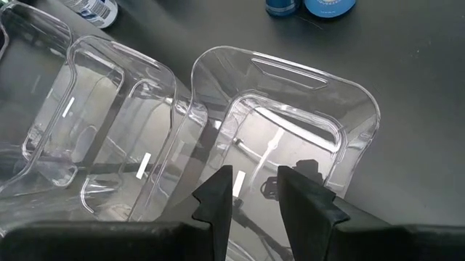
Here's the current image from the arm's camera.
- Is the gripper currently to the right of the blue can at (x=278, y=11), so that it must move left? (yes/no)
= No.
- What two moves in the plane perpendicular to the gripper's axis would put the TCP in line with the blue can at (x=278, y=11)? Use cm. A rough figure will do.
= right 5, up 10
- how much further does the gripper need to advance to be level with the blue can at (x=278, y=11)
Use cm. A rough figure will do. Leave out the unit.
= 26
